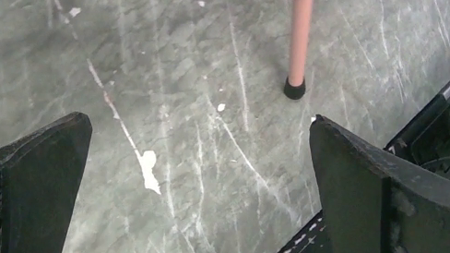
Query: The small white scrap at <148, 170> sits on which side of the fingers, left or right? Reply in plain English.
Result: Left!
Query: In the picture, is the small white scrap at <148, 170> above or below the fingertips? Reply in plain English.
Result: In the picture, the small white scrap at <148, 170> is below the fingertips.
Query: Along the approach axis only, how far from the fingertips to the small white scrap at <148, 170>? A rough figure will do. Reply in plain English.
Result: Looks like 5 cm.
